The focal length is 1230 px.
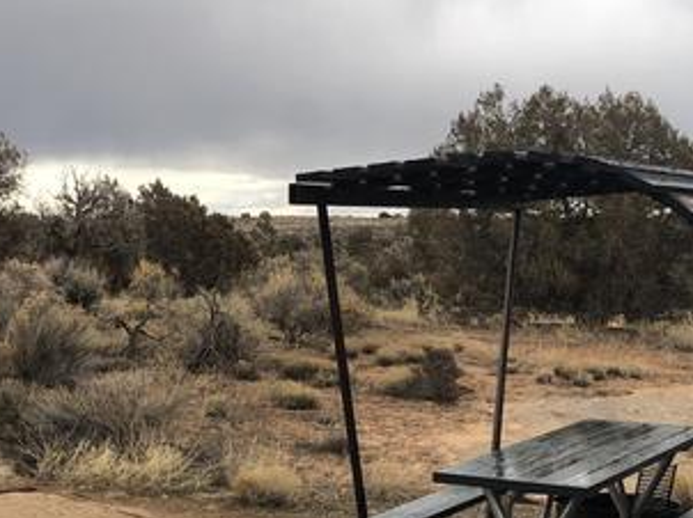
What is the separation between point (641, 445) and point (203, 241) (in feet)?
72.1

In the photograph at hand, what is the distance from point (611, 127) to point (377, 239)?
21.1m

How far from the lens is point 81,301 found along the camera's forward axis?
2207 cm

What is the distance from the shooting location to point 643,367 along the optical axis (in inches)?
745

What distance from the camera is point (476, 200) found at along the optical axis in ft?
22.1

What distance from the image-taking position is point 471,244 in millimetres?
26434

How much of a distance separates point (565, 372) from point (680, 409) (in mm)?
3062

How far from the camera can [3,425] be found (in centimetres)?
1086

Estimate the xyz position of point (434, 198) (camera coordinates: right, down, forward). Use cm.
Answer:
(45, -31, 648)

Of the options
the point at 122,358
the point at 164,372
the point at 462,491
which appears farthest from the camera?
the point at 122,358

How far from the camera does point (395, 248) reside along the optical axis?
1429 inches

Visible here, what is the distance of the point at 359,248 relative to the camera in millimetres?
44073

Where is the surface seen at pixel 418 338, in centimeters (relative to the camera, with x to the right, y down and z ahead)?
(127, 142, 2213)

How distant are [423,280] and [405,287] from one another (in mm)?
751

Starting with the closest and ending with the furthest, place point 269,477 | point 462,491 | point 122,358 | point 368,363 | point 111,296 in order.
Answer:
point 462,491 < point 269,477 < point 122,358 < point 368,363 < point 111,296

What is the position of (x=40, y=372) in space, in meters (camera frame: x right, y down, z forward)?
(-3.27, 1.20, 12.85)

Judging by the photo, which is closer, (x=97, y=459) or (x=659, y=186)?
(x=659, y=186)

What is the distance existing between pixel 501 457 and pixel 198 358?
10.8 metres

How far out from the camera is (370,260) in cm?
3783

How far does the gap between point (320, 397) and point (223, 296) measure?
8327 millimetres

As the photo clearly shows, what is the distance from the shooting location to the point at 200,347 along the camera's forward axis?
16.8m

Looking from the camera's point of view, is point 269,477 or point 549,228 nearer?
point 269,477

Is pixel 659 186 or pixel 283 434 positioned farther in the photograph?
pixel 283 434
